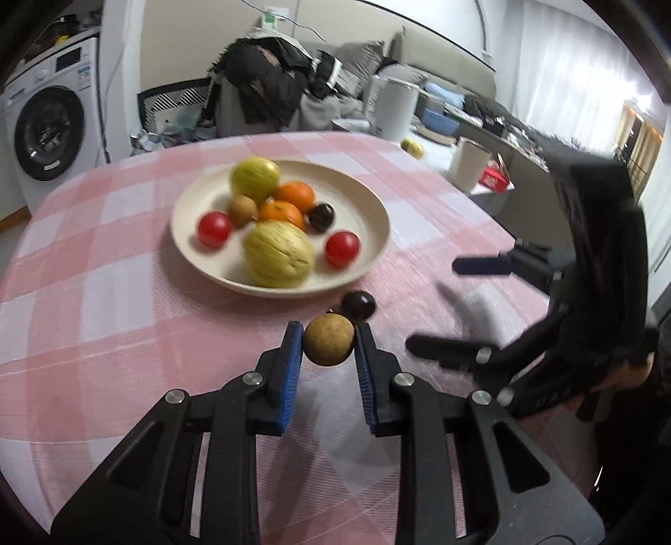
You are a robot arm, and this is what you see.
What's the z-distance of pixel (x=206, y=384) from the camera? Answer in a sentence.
Along the camera's viewing axis, pixel (x=206, y=384) is 124 millimeters out.
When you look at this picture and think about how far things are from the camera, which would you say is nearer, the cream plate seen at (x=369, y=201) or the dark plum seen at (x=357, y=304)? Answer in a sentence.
Between the cream plate seen at (x=369, y=201) and the dark plum seen at (x=357, y=304), the one that comes first in depth is the dark plum.
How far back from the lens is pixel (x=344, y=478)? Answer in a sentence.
The camera sees pixel (x=344, y=478) at a depth of 99 millimeters.
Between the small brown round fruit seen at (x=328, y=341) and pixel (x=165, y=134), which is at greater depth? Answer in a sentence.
Between the small brown round fruit seen at (x=328, y=341) and pixel (x=165, y=134), the one lying at greater depth is pixel (x=165, y=134).
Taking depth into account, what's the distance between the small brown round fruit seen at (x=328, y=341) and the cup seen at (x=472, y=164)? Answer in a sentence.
The straight-line distance between the small brown round fruit seen at (x=328, y=341) and the cup seen at (x=472, y=164) is 717 millimeters.
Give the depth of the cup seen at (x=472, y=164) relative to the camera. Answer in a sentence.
The camera depth at the cup seen at (x=472, y=164) is 607 millimeters.
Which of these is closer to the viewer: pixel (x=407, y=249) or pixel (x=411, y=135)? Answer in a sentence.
In the comparison between pixel (x=407, y=249) and pixel (x=411, y=135), the closer to the camera is pixel (x=407, y=249).
